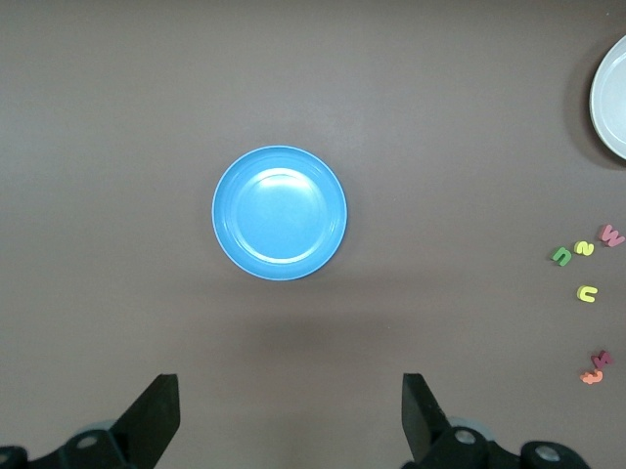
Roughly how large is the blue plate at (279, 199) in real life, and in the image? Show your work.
Real size ≈ 19.6 cm
Edge pixels: (212, 213), (346, 213)
Apparent size = 346 - 212 = 134 px
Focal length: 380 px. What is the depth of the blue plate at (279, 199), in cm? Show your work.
Depth = focal length * real size / apparent size = 380 * 19.6 / 134 = 55.6 cm
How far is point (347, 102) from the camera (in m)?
0.555
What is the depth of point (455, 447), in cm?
10.0
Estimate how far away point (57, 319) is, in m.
0.601
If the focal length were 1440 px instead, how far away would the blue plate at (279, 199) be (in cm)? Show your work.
Depth = focal length * real size / apparent size = 1440 * 19.6 / 134 = 210.6 cm
